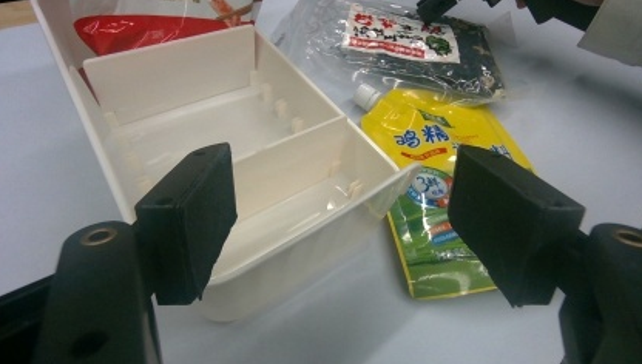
the box at (287, 179) z distance from camera:
225mm.
lens-to-spot at (204, 266) distance:
86mm.
camera range to the spot at (102, 40):
218mm.
closer to viewer the spot at (536, 139) vs the spot at (70, 253):
The spot at (70, 253).
